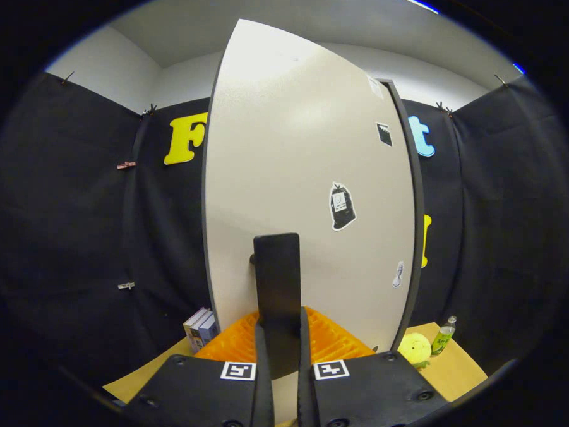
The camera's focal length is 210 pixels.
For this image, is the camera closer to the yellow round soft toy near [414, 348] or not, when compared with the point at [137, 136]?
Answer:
yes
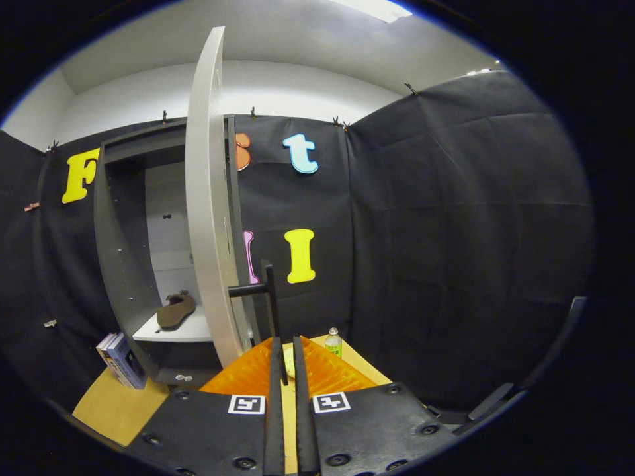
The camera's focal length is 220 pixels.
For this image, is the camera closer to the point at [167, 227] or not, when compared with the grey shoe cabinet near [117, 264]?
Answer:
no
